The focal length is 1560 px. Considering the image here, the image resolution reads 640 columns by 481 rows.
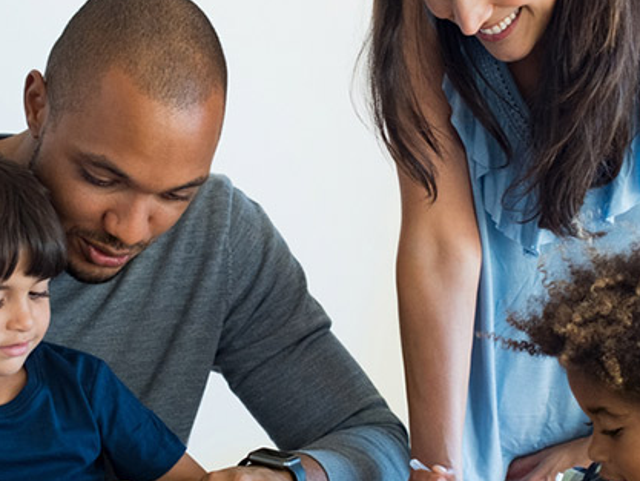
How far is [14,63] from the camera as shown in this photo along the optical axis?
2.74 meters

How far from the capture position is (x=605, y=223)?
1.62 m

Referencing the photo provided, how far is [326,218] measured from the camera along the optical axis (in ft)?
11.1

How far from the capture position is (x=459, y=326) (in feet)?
5.47

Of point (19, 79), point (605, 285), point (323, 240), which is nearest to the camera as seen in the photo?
point (605, 285)

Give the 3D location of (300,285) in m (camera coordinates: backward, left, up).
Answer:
(-1.68, 0.02, -0.05)

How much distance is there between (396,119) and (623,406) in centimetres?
50

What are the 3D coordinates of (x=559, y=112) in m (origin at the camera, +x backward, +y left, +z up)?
(-1.57, -0.24, 0.13)

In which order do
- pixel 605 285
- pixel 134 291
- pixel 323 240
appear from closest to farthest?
pixel 605 285 → pixel 134 291 → pixel 323 240

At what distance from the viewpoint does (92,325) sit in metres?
1.60

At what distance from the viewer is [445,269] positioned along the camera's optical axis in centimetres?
167

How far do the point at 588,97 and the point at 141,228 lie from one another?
454mm

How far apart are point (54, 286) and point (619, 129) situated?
586 mm

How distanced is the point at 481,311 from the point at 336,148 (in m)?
1.71

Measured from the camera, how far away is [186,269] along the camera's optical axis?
64.3 inches

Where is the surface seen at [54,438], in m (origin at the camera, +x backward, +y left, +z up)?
(-1.41, 0.24, -0.18)

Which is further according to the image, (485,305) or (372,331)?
(372,331)

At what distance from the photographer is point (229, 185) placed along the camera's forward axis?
5.58ft

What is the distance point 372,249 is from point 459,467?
6.26ft

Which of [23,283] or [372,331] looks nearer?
[23,283]

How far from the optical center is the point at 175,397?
1.64 m

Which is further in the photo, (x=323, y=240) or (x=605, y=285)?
(x=323, y=240)

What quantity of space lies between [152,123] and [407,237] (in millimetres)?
365
